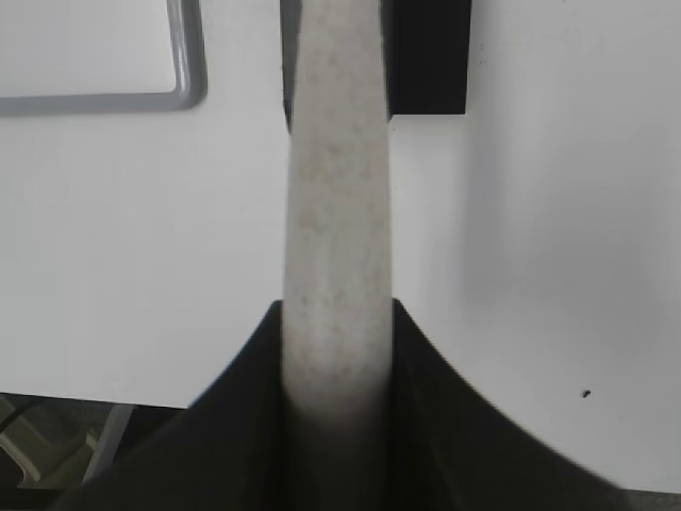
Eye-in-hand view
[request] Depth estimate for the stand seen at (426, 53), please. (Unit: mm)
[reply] approx. 212 mm
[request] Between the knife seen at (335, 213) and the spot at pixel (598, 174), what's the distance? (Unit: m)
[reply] approx. 0.178 m
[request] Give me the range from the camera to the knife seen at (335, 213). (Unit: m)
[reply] approx. 0.083 m
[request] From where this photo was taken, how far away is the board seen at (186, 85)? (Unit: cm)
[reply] approx. 22.7 cm
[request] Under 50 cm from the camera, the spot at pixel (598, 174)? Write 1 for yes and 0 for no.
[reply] 1
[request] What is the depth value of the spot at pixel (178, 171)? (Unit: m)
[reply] approx. 0.246 m
